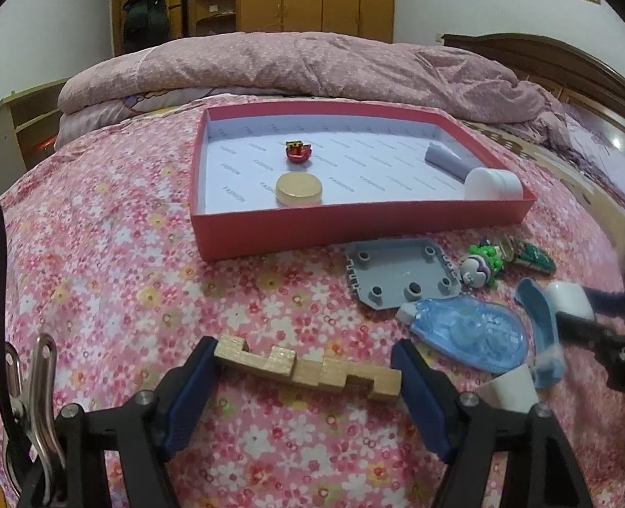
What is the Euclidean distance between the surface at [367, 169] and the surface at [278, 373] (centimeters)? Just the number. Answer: 18.5
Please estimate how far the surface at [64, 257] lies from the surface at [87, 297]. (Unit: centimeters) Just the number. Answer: 4.7
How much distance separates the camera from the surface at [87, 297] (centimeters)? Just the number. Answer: 12.2
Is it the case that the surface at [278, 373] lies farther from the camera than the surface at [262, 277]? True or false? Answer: false
